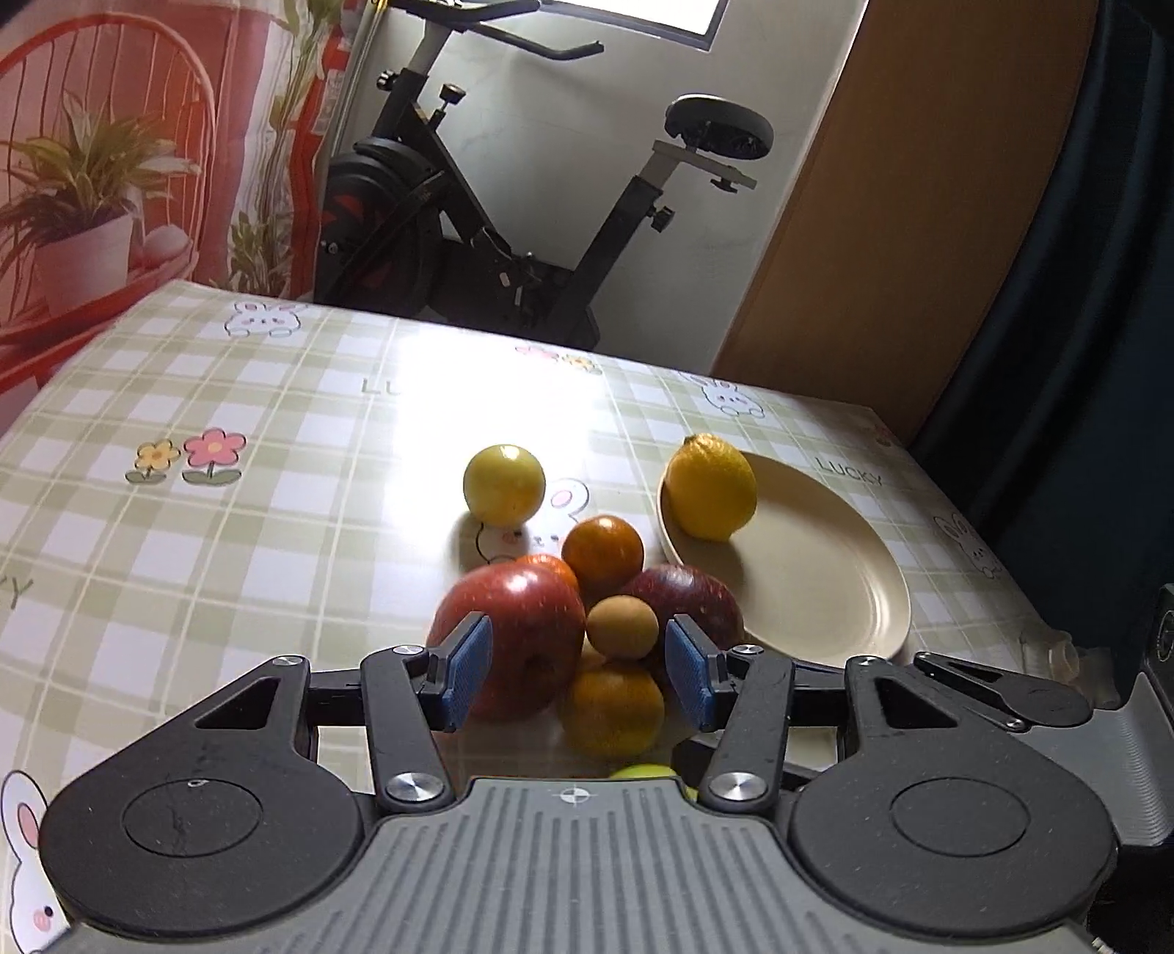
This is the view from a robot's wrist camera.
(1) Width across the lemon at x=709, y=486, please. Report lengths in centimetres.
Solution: 6.2 centimetres
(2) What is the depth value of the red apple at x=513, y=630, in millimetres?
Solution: 190 millimetres
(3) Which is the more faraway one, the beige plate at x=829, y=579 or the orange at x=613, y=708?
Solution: the beige plate
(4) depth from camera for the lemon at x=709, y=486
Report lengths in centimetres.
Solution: 32.2 centimetres
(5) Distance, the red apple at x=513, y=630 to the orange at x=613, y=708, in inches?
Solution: 2.0 inches
